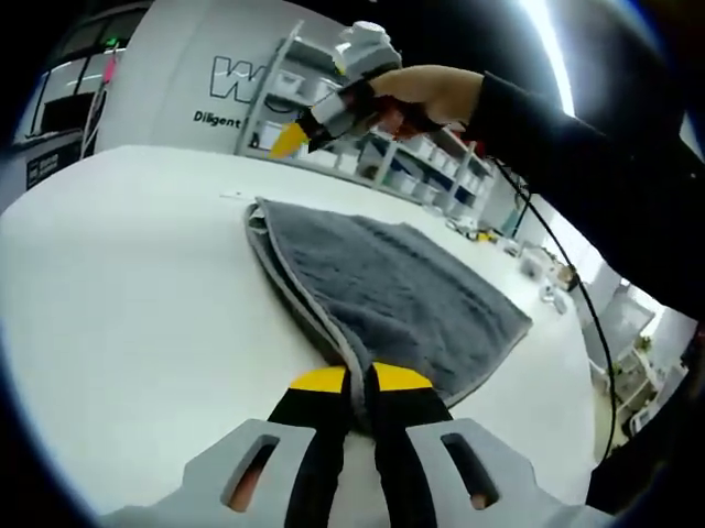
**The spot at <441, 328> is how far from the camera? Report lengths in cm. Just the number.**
20.1

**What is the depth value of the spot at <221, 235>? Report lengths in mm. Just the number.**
213

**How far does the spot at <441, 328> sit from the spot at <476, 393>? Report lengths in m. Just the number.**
0.072

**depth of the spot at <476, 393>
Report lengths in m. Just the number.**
0.143

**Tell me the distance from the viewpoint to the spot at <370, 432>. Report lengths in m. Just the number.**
0.096

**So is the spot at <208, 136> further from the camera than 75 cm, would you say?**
yes

